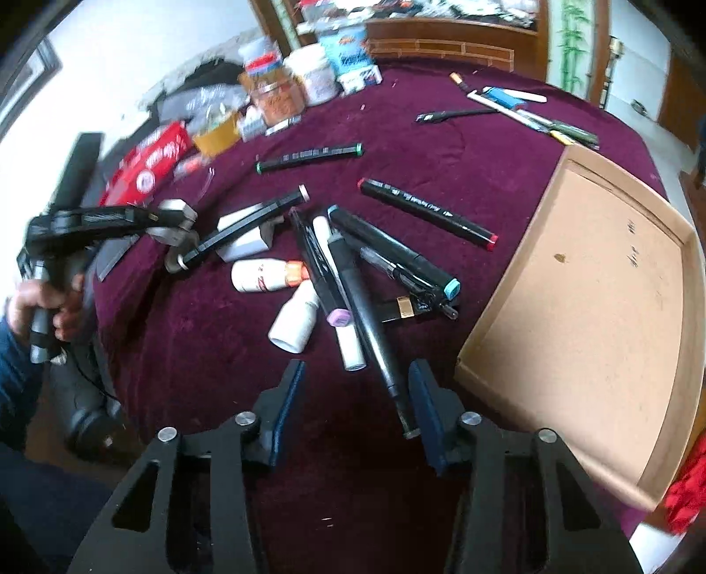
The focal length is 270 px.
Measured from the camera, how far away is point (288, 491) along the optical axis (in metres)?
0.16

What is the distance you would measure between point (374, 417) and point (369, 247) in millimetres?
130

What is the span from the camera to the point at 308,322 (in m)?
0.20

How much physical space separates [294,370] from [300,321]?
89 mm

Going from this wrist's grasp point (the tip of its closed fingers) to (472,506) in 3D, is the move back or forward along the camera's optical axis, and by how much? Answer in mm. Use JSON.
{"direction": "back", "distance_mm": 87}

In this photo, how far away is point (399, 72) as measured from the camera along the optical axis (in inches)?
17.13

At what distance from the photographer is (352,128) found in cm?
34.1

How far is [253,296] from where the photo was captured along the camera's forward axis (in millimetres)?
241

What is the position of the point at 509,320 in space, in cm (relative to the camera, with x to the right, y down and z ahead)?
(11.4, 1.6, 17.6)

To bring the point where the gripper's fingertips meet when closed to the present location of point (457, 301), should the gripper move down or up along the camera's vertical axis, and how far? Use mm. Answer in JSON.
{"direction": "up", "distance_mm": 35}

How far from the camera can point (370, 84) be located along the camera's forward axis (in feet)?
1.34

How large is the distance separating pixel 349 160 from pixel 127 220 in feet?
0.84

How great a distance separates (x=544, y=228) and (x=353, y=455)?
249mm

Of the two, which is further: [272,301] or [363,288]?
[272,301]

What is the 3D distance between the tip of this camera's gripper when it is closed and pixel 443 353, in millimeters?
80

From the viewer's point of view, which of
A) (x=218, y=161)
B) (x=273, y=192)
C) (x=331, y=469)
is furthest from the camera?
(x=218, y=161)

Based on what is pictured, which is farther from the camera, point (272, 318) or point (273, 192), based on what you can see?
point (273, 192)

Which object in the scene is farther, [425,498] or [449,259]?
[449,259]

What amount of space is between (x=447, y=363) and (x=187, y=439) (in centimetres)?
16.2

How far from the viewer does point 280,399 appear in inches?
3.42

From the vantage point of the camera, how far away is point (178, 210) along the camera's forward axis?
22.5 centimetres

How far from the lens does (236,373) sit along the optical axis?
209mm

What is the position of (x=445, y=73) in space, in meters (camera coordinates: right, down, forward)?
(0.193, -0.477, 0.402)

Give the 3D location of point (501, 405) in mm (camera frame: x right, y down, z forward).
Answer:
(90, 65, 139)

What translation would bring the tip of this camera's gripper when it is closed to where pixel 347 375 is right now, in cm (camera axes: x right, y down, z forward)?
(-0.6, 1.8, 6.0)

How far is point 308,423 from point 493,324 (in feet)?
0.50

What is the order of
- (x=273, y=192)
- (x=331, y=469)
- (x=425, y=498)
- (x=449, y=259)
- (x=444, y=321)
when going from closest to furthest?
(x=425, y=498) < (x=331, y=469) < (x=444, y=321) < (x=449, y=259) < (x=273, y=192)
